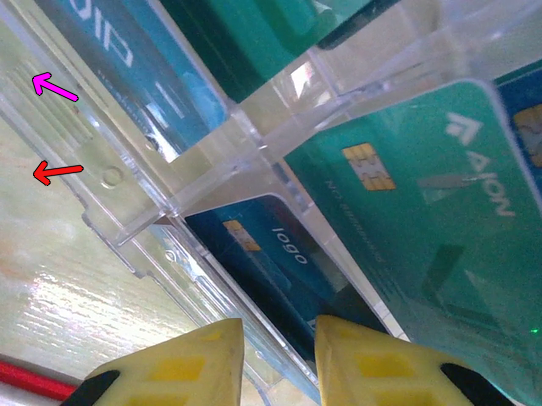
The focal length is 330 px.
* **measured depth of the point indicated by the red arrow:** 118 mm
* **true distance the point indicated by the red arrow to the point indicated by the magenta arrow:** 33 mm
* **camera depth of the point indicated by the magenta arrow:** 113 mm
